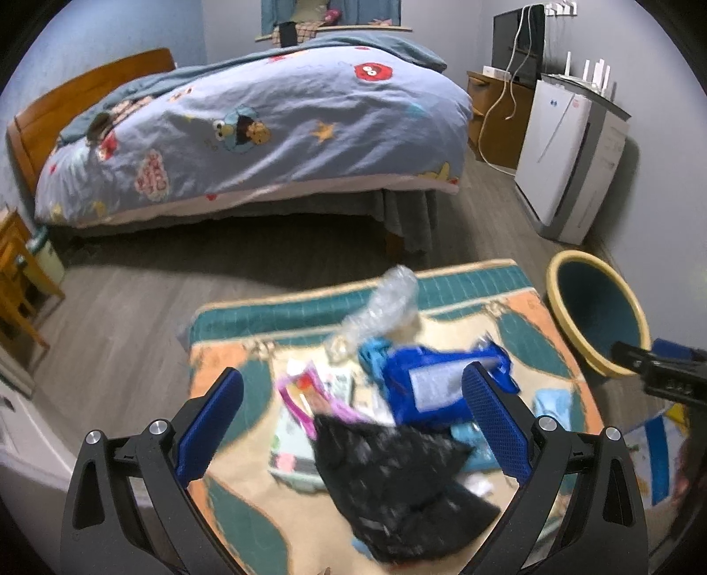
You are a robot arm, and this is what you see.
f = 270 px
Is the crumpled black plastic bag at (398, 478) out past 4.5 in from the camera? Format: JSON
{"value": true}

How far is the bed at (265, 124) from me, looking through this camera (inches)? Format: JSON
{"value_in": 18.8}

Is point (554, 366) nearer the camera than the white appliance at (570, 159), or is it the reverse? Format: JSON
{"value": "point (554, 366)"}

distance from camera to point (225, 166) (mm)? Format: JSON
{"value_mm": 539}

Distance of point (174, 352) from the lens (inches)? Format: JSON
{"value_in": 22.2}

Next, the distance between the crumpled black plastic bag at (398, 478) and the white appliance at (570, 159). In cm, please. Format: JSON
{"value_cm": 97.5}

